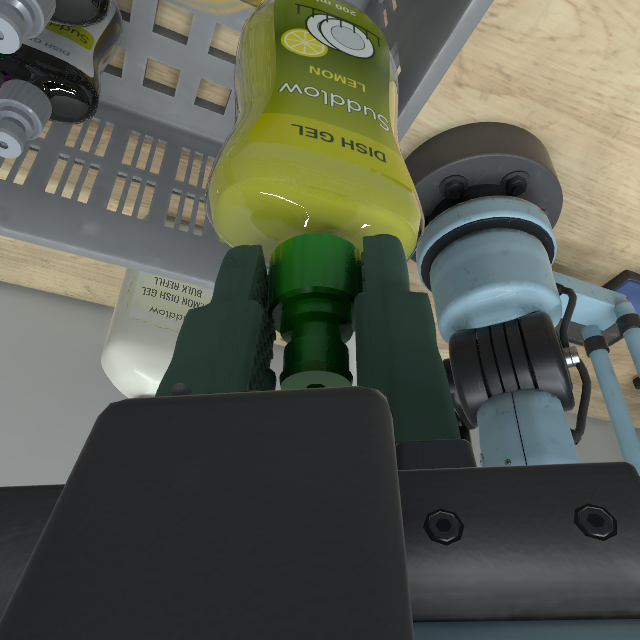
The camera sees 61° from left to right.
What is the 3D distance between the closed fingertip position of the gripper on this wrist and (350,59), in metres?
0.088

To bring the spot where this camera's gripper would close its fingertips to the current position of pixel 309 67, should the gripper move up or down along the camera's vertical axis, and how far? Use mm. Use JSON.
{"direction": "up", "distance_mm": 73}

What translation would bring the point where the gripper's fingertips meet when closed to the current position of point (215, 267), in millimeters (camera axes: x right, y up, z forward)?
(-78, 29, 254)

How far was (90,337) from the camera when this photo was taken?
2.253 feet

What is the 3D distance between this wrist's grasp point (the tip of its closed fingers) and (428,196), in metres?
0.369

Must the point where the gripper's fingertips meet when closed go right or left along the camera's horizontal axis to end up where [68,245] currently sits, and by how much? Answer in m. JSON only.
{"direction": "left", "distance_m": 0.171}

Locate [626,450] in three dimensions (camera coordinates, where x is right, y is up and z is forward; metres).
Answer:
(0.289, -0.123, 0.513)

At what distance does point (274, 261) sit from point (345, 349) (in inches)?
1.29

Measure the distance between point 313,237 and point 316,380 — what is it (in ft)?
0.130

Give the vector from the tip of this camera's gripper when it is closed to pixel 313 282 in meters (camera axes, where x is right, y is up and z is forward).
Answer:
(-0.001, -0.002, -0.019)

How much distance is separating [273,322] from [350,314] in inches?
0.85

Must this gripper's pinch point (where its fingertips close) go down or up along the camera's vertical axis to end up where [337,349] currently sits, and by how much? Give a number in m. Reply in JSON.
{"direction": "down", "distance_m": 0.018}

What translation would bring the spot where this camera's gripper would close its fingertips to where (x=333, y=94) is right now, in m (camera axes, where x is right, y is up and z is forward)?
(0.005, 0.062, 0.018)

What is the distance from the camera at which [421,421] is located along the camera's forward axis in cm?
9.2

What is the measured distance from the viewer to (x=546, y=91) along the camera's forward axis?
18.19 inches

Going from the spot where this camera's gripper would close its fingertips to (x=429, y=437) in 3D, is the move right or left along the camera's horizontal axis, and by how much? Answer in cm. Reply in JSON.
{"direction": "right", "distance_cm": 1.9}

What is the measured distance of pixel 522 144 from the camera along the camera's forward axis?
1.552ft

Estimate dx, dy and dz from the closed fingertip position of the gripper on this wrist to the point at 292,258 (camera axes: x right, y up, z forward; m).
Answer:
(-0.007, 0.005, -0.013)

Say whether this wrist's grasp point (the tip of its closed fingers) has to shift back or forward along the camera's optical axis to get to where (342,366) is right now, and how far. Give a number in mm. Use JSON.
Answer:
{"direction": "back", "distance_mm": 26}

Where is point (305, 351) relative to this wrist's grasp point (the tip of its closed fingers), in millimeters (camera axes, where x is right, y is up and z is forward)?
(-3, -19, -25)
